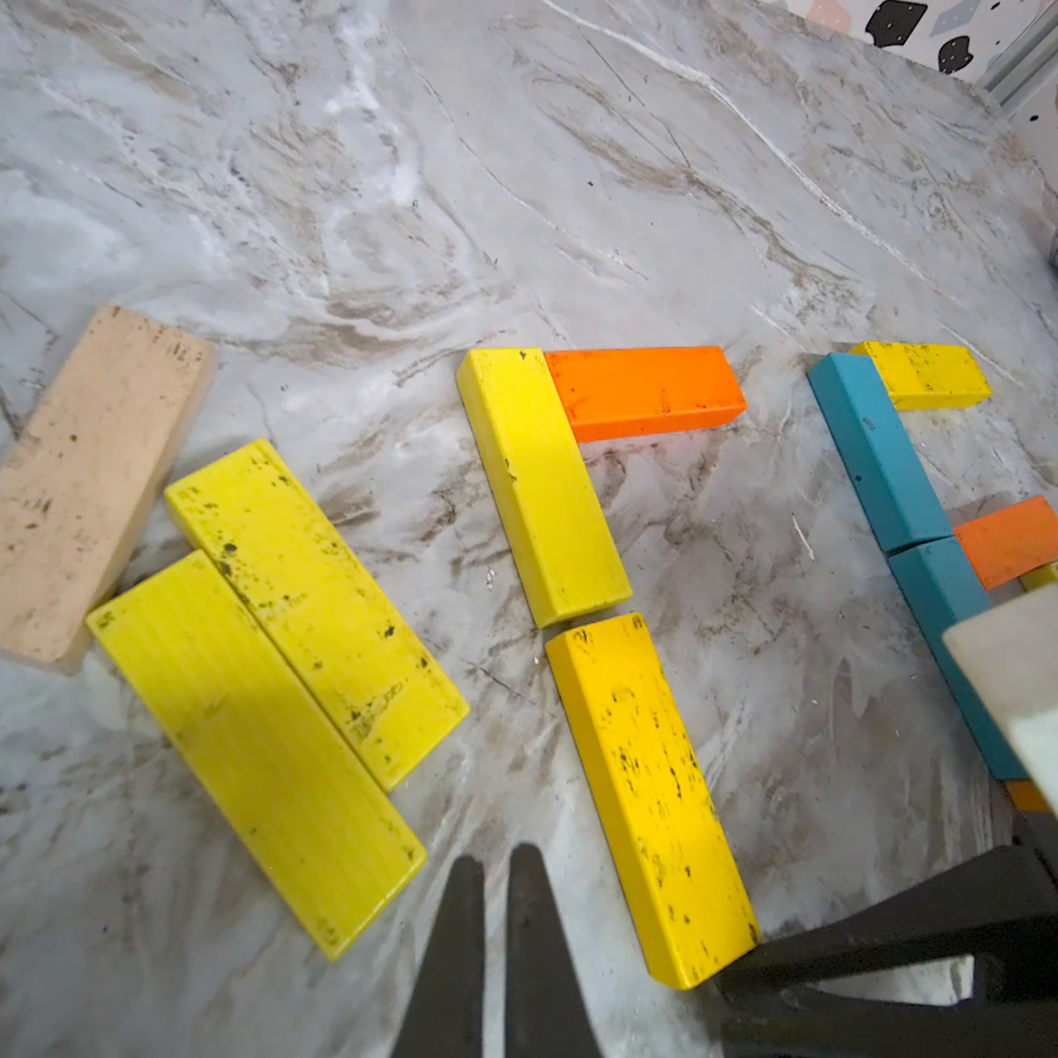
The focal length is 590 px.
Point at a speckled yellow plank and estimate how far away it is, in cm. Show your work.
Pixel: (300, 799)
Edge pixels: (142, 583), (380, 910)
Apparent size = sqrt((380 - 142)**2 + (910 - 583)**2) = 404 px
True size ~ 8.9 cm
Depth = focal length * true size / apparent size = 590 * 8.9 / 404 = 13.0 cm
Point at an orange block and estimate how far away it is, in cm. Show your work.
Pixel: (629, 391)
Edge pixels: (643, 349), (652, 433)
Apparent size = sqrt((652 - 643)**2 + (433 - 349)**2) = 84 px
True size ~ 3.1 cm
Depth = focal length * true size / apparent size = 590 * 3.1 / 84 = 21.8 cm
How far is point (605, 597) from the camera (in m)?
0.180
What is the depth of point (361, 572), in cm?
15.9
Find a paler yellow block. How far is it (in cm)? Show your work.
Pixel: (569, 563)
Edge pixels: (495, 349), (585, 612)
Apparent size = sqrt((585 - 495)**2 + (612 - 349)**2) = 278 px
True size ~ 8.8 cm
Depth = focal length * true size / apparent size = 590 * 8.8 / 278 = 18.7 cm
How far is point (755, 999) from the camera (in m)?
0.155
